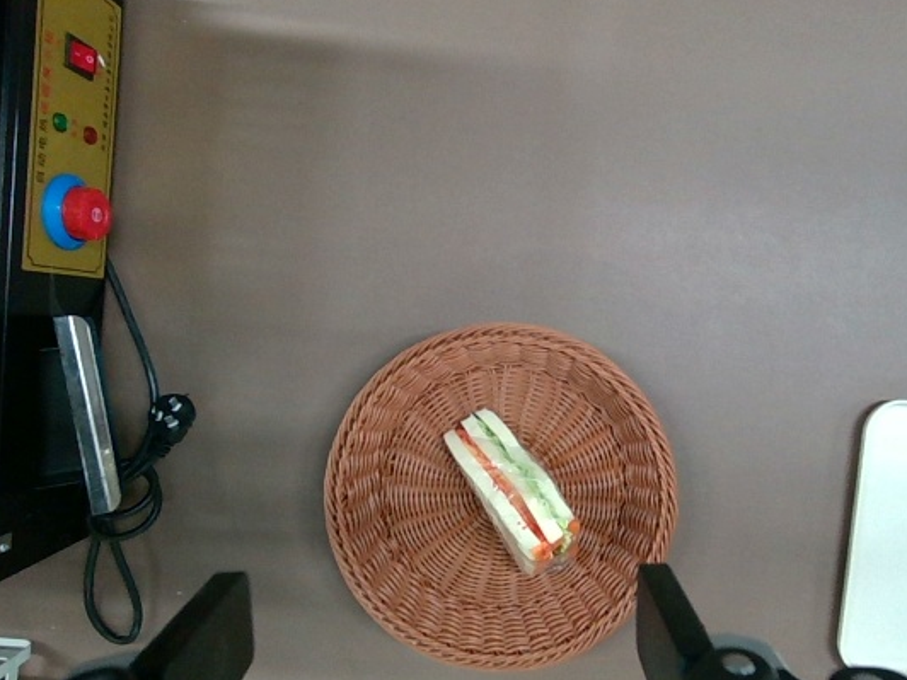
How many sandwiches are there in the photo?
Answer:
There is one sandwich.
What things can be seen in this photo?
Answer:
A sandwich in a wicker basket, a black machine with a gold control panel, a coiled black cord with a plug, a white object at the right edge, a bit of a light-coloured object at the lower left, and dark gripper fingers are in view on a grey-brown surface.
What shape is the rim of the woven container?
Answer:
Round
How far does the TCP still need to travel forward to reach the level of the sandwich at column 512, row 489 (inches)?
Answer:
12.9 inches
